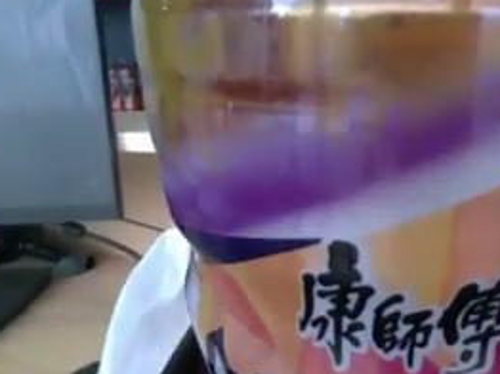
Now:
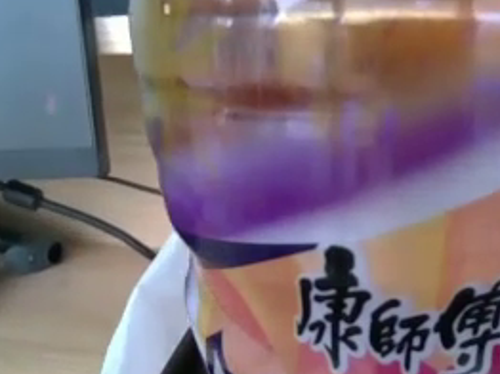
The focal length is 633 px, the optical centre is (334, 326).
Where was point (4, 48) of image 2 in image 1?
[65, 151]
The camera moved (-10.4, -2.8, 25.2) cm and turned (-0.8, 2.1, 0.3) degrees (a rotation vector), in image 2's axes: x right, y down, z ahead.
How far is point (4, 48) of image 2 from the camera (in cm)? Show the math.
Match in image 1: (65, 151)
Lens distortion: small
Without the rotation = (65, 151) rotated by (0.8, -2.1, -0.3) degrees = (35, 140)
Shift in y = 140 - 48 = 92 px
Pixels from centre = 140 - 326 = -186 px
Depth = (focal length × move down - pixels from centre × move ahead) / shift = (633 × (-2.8) - (-186) × 25.2) / 92 = (-1772.4 - (-4687.2)) / 92 = 2914.8 / 92 = 31.7 cm
